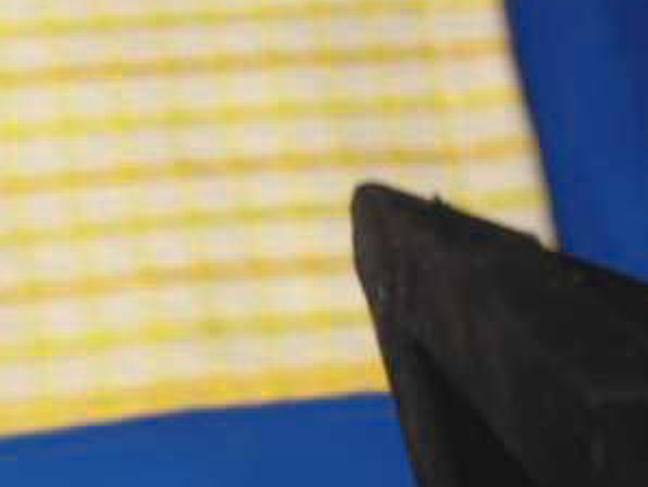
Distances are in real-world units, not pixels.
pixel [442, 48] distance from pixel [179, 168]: 7.7 centimetres
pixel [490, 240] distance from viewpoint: 13.0 centimetres
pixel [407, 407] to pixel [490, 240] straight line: 2.4 centimetres
